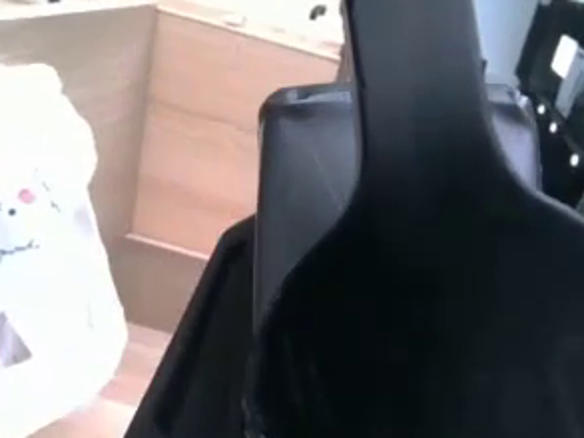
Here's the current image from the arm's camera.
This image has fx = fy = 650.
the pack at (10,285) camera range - 474 millimeters
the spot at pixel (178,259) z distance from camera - 943 millimeters
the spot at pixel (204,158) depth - 908 millimeters
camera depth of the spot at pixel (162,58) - 872 millimeters
